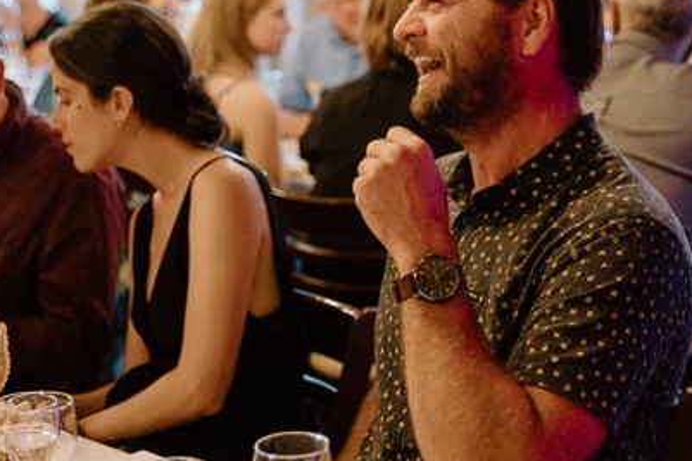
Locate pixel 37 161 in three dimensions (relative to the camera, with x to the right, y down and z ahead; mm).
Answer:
(-666, -149, 2946)

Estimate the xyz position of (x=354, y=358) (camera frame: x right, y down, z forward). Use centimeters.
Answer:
(2, 22, 239)

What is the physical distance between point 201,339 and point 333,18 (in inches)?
162

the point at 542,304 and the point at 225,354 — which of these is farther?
the point at 225,354

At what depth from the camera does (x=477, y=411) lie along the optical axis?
1647 mm

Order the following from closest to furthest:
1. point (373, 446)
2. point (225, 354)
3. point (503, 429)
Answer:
point (503, 429)
point (373, 446)
point (225, 354)

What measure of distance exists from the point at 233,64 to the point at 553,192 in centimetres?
304

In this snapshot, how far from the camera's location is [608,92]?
3422 mm

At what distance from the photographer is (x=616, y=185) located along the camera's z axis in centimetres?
183

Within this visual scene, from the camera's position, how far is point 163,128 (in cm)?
269

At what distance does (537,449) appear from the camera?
1646 mm

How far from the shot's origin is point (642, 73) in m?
3.38

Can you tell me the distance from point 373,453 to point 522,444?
445 mm

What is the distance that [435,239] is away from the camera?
1.78m

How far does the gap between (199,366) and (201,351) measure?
0.10 ft

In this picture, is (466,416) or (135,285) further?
(135,285)

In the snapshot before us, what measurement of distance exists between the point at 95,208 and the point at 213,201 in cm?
46

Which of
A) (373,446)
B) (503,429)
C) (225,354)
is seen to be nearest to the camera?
(503,429)

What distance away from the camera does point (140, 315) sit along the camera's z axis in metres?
2.77

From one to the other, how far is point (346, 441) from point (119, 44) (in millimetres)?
904

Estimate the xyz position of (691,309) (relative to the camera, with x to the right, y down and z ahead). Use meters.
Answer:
(0.46, 0.11, 1.82)

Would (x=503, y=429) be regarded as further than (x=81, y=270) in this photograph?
No

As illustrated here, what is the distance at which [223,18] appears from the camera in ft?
16.0
